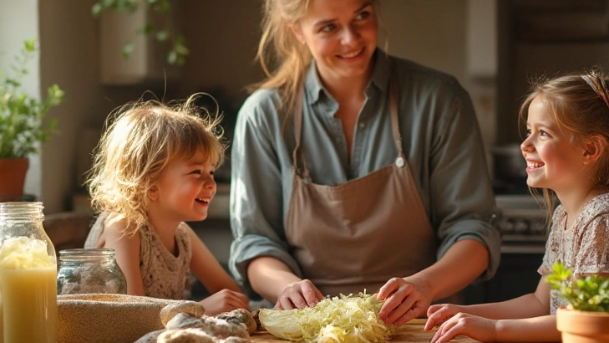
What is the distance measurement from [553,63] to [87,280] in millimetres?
3117

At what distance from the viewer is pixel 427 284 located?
6.83 feet

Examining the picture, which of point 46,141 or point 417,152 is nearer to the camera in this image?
point 417,152

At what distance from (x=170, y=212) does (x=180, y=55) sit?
2.19 metres

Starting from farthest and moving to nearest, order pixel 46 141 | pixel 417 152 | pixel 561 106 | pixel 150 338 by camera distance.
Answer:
pixel 46 141, pixel 417 152, pixel 561 106, pixel 150 338

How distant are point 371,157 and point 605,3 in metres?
2.30

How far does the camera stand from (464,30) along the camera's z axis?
4.46m

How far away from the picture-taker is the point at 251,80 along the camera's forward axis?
15.1 feet

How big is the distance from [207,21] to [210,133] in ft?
7.88

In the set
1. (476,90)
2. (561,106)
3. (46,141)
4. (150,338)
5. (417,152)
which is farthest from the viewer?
(476,90)

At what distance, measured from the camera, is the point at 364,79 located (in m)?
2.56

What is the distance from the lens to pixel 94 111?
12.8 feet

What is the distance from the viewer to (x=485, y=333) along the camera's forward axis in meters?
1.73

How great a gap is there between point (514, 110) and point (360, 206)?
2145mm

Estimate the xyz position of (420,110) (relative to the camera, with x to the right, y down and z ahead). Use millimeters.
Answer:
(273, -143, 2498)

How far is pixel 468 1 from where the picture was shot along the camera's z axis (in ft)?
13.8

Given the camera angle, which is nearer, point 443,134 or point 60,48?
point 443,134

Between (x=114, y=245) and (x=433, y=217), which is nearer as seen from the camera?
(x=114, y=245)

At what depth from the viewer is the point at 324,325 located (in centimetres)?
175

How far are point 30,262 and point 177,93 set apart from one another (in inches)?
119

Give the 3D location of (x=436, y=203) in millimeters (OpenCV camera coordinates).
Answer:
(313, 76, 2512)

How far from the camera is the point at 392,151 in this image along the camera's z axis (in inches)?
98.3

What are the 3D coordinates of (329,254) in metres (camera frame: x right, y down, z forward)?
(0.06, 0.19, 2.48)
